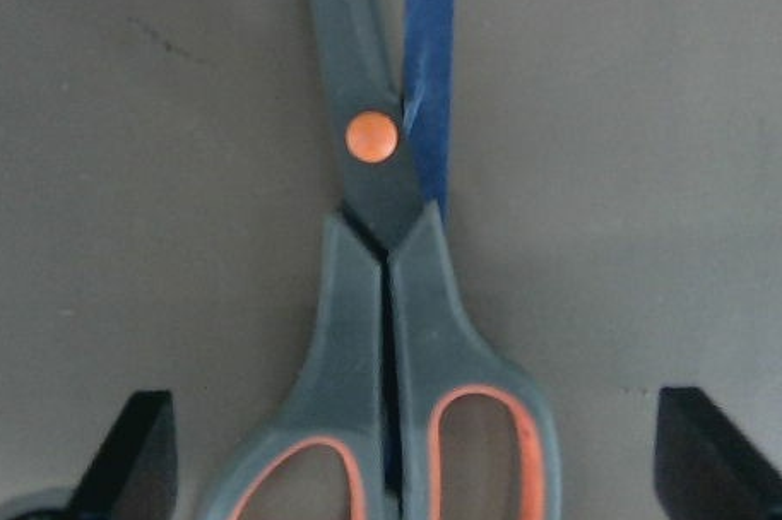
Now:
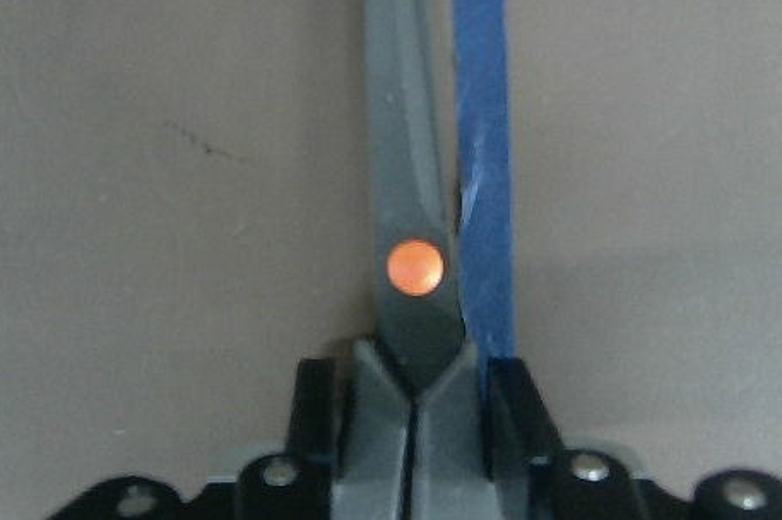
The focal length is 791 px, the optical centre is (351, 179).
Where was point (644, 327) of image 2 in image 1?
[565, 243]
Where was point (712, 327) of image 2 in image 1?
[628, 247]
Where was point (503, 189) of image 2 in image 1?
[443, 104]
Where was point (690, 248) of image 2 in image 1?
[611, 172]
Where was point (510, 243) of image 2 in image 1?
[447, 156]
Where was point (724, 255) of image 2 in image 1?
[642, 181]
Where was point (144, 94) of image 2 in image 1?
out of view
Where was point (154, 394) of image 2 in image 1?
[103, 278]
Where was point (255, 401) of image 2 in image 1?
[199, 290]
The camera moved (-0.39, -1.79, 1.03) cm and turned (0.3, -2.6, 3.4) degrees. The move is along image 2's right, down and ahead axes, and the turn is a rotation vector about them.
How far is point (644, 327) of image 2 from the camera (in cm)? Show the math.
Match in image 1: (565, 243)
Lens distortion: small
With the camera's turn undone = (565, 243) rotated by (-0.3, 2.6, -3.4) degrees = (608, 234)
Shift in y = 234 - 327 = -93 px
Pixels from centre = 234 - 179 = 55 px
Depth = (focal length * move down - pixels from centre * move ahead) / shift = (791 * (-1.79) - 55 * 1.03) / (-93) = (-1415.89 - 56.65) / (-93) = -1472.54 / (-93) = 15.8 cm
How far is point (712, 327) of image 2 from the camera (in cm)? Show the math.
Match in image 1: (628, 247)
Lens distortion: small
With the camera's turn undone = (628, 247) rotated by (-0.3, 2.6, -3.4) degrees = (673, 234)
Shift in y = 234 - 327 = -93 px
Pixels from centre = 234 - 179 = 55 px
Depth = (focal length * move down - pixels from centre * move ahead) / shift = (791 * (-1.79) - 55 * 1.03) / (-93) = (-1415.89 - 56.65) / (-93) = -1472.54 / (-93) = 15.8 cm
